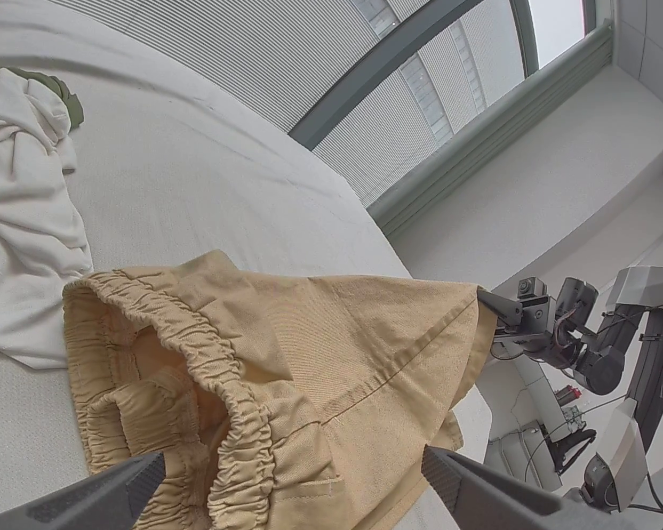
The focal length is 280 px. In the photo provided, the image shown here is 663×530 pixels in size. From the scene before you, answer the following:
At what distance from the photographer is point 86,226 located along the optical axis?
0.542 ft

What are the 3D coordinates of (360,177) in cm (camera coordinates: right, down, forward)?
(18.9, -56.2, 178.2)

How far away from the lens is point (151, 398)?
0.326 feet

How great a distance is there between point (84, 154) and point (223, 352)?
26.9 centimetres

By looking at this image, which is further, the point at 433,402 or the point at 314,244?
the point at 314,244

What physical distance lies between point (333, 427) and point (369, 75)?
151.6 cm

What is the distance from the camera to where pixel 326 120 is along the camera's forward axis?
135.0cm

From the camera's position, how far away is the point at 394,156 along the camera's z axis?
69.51 inches

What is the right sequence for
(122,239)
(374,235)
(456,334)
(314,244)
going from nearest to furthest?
(122,239), (456,334), (314,244), (374,235)

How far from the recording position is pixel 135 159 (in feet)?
0.873

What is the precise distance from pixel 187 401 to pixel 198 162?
1.181 ft

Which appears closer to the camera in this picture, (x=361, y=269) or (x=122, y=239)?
(x=122, y=239)

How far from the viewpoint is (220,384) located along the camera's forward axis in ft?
0.283

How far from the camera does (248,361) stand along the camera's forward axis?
0.393 ft

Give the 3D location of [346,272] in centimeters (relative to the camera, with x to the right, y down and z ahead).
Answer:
(3.0, 1.4, 53.8)

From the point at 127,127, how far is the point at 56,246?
10.13 inches

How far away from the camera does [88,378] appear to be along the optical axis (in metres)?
0.102

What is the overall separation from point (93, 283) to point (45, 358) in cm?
5.5

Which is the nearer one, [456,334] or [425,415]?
[425,415]

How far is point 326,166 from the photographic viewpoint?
1414 millimetres

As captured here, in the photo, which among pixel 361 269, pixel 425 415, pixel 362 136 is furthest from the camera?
pixel 362 136

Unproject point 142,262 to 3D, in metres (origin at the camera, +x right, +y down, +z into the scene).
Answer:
(-0.150, -0.007, 0.191)

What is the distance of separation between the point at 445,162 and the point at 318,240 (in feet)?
5.374
